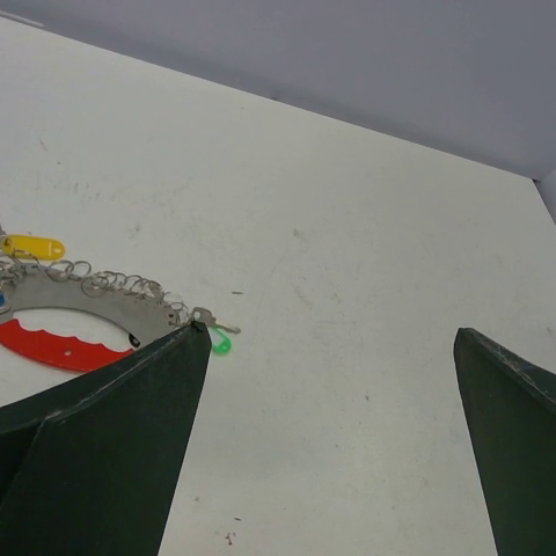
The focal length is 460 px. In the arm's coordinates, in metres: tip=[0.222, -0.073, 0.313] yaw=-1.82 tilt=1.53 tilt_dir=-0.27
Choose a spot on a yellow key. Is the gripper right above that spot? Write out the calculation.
Yellow key: pixel (17, 246)
Going straight down, the gripper lands at: (156, 496)
Error right in the image ≈ -0.170 m
Error up in the image ≈ 0.190 m
Image right, in the arm's axes = (cos(yaw), sin(yaw)) = (cos(-1.82), sin(-1.82)) = (-0.247, -0.969)
Image up, in the arm's axes = (-sin(yaw), cos(yaw)) = (0.969, -0.247)
Move = error right × image right + error up × image up = -0.170 × (-0.247, -0.969) + 0.190 × (0.969, -0.247) = (0.226, 0.118) m
New position = tip + move = (0.222, -0.073) + (0.226, 0.118) = (0.448, 0.045) m
Length of the move = √(0.226² + 0.118²) = 0.255 m
Lined up (within 0.02 m)? 0.255 ≥ 0.02, so no
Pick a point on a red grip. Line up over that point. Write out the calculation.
Red grip: pixel (72, 353)
Going straight down, the gripper lands at: (156, 496)
Error right in the image ≈ -0.096 m
Error up in the image ≈ 0.101 m
Image right, in the arm's axes = (cos(yaw), sin(yaw)) = (cos(-1.82), sin(-1.82)) = (-0.247, -0.969)
Image up, in the arm's axes = (-sin(yaw), cos(yaw)) = (0.969, -0.247)
Move = error right × image right + error up × image up = -0.096 × (-0.247, -0.969) + 0.101 × (0.969, -0.247) = (0.122, 0.068) m
New position = tip + move = (0.222, -0.073) + (0.122, 0.068) = (0.344, -0.005) m
Length of the move = √(0.122² + 0.068²) = 0.140 m
Lined up before moving (within 0.02 m)? 0.140 ≥ 0.02, so no
